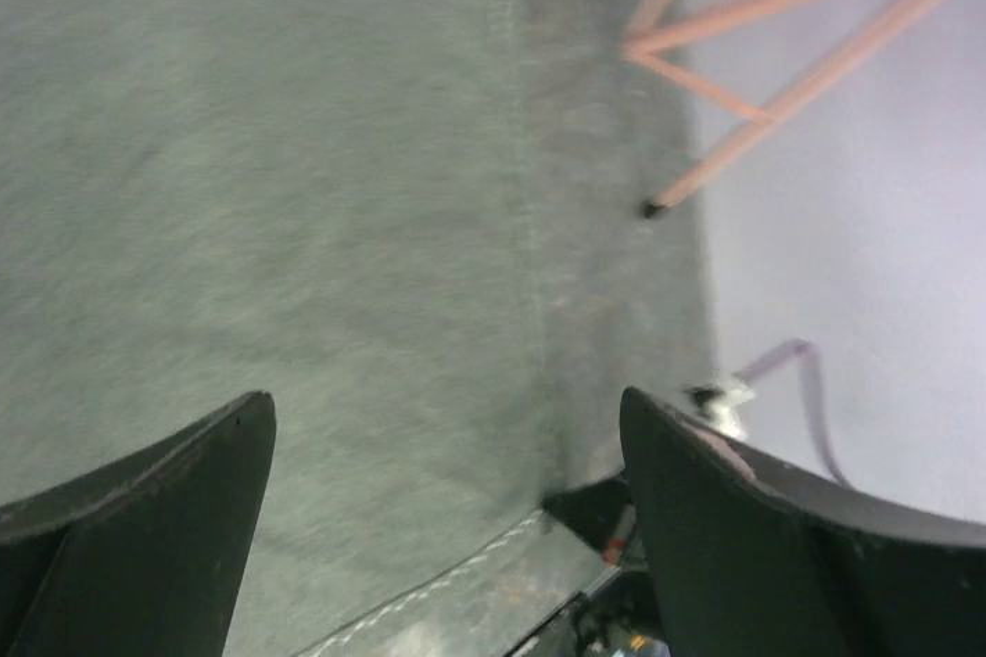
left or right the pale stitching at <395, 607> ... left
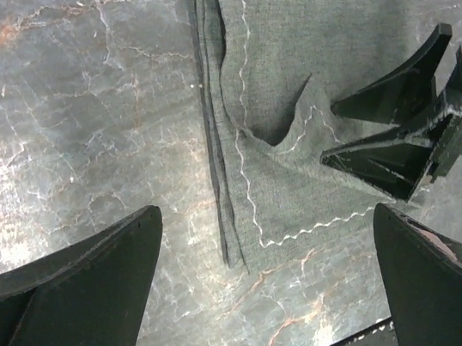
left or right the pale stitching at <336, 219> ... right
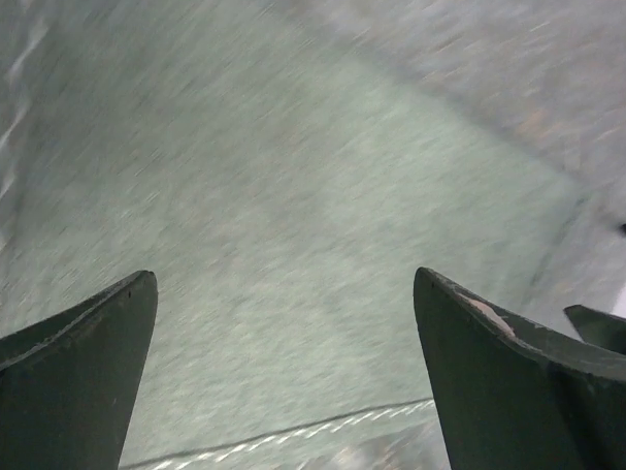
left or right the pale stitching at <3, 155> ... left
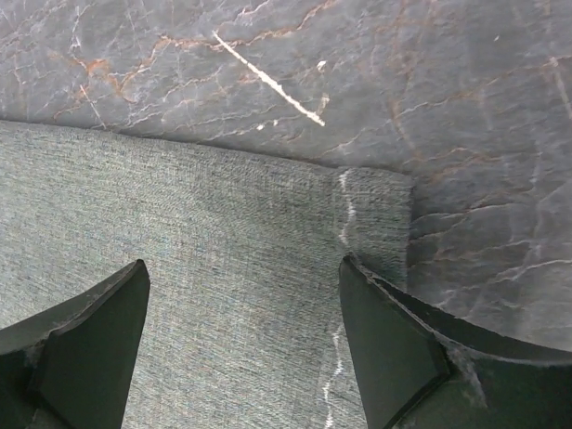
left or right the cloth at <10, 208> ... left
